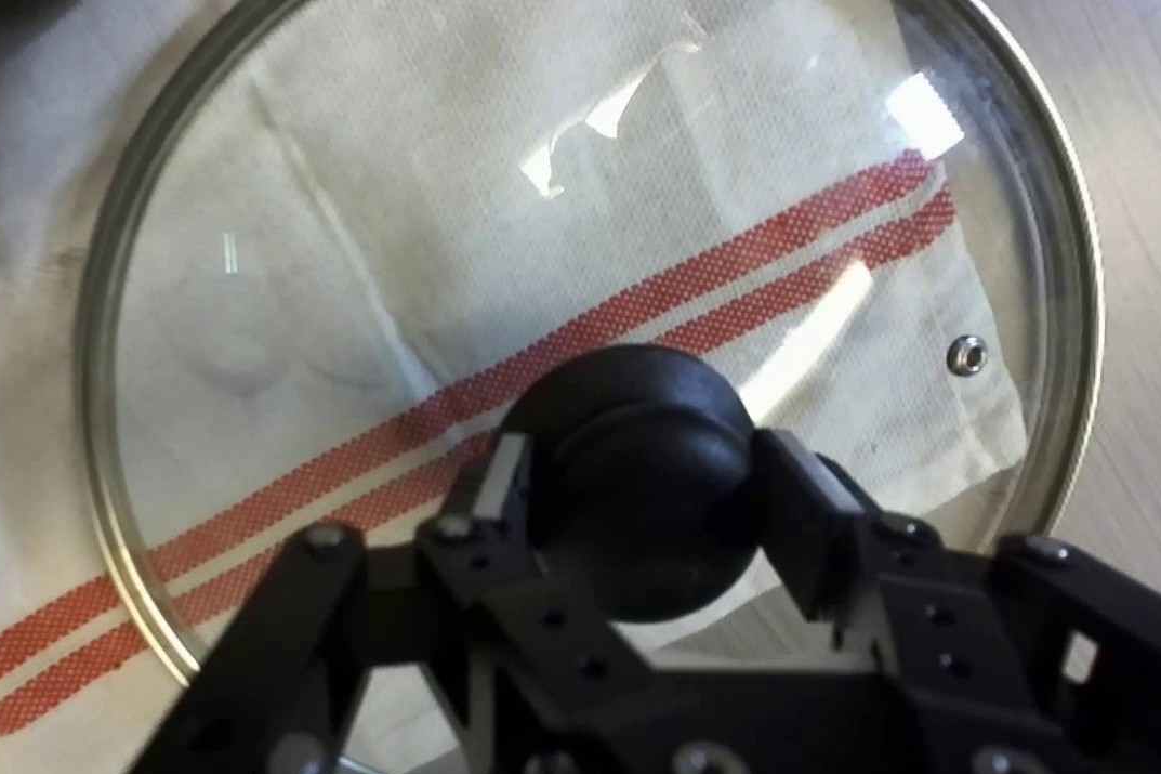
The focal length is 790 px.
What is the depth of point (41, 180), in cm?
17.7
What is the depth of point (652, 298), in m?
0.193
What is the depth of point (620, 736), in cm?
7.7
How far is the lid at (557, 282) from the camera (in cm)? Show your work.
Actual span ≈ 24.1 cm
Edges: (79, 360), (1085, 197)
Apparent span = sqrt((1085 - 79)^2 + (360 - 197)^2) = 1019 px
Depth = focal length * actual span / apparent span = 790 * 24.1 / 1019 = 18.7 cm
